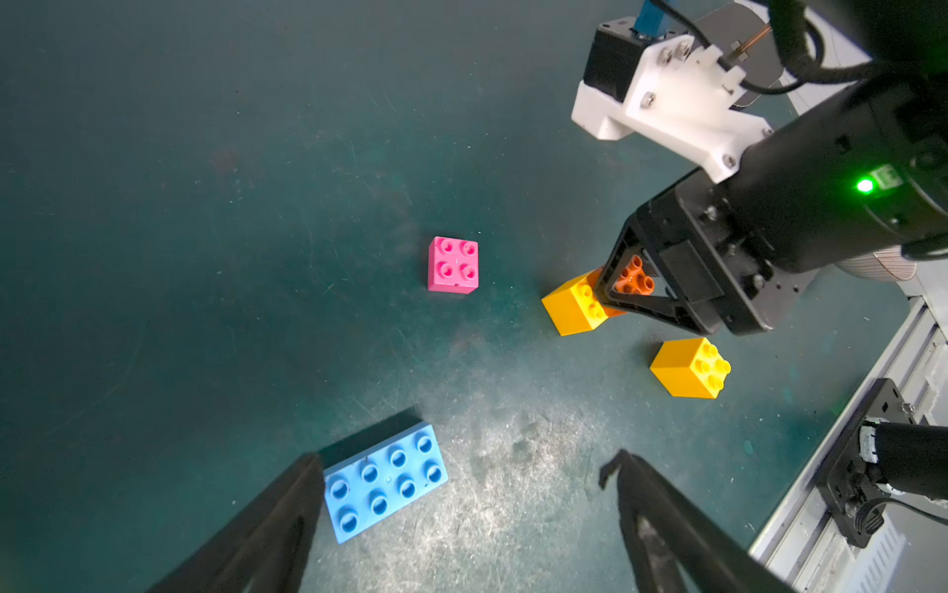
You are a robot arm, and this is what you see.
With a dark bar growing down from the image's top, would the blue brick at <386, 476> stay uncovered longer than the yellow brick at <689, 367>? yes
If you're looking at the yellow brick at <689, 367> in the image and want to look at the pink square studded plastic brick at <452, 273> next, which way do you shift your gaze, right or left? left
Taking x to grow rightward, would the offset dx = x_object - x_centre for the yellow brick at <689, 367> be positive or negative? positive
